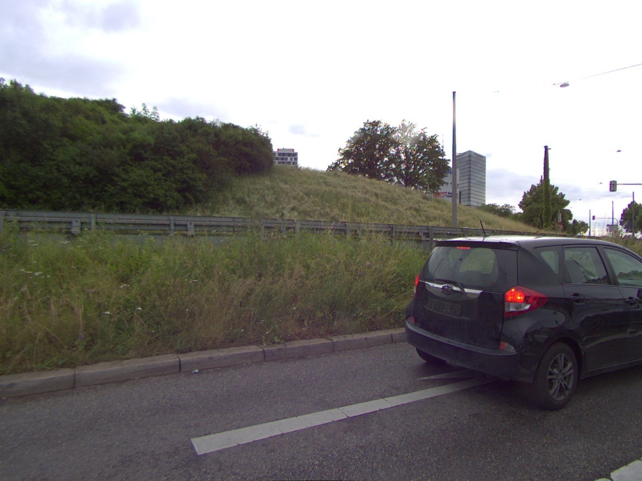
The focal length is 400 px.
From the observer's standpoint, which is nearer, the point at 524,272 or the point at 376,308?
the point at 524,272

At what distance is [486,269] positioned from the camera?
3.91 metres

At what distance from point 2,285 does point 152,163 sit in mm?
19441

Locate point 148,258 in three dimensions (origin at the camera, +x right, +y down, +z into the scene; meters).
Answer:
(-2.53, 0.26, 5.77)

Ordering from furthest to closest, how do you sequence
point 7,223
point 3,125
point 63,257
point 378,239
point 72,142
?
1. point 72,142
2. point 3,125
3. point 378,239
4. point 7,223
5. point 63,257

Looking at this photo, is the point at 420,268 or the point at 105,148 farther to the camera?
the point at 105,148

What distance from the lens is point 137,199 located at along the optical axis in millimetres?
20995

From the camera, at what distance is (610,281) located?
13.9 ft

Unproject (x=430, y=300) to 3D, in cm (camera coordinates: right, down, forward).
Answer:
(117, 61, 421)

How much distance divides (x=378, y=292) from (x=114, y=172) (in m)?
19.0

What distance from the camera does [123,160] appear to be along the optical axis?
21.5 m

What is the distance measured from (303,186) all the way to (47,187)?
17.5 meters

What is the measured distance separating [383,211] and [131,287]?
25.7 metres

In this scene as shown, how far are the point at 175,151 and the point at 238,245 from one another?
65.5ft

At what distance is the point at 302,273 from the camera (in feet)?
22.8

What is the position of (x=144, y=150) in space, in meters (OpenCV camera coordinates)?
(-9.92, -4.85, 22.08)

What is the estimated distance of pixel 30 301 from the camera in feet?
15.4

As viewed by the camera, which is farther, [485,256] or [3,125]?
[3,125]

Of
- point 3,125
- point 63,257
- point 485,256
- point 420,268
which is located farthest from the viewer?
point 3,125

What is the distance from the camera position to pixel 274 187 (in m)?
30.5

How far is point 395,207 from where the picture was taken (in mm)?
32817

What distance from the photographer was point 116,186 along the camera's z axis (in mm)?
20666

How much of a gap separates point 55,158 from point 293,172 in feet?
66.5
